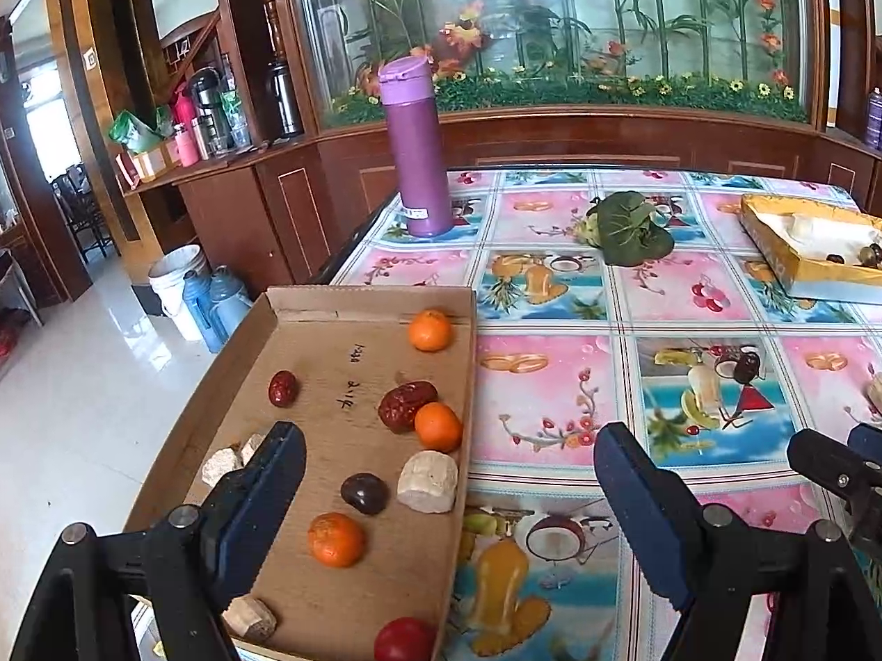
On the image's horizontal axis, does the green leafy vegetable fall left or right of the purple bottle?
right
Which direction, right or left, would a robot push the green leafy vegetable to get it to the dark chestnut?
left
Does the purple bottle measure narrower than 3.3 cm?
nope
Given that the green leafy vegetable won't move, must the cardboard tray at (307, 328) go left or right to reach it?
right
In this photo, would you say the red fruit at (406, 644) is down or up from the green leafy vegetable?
down
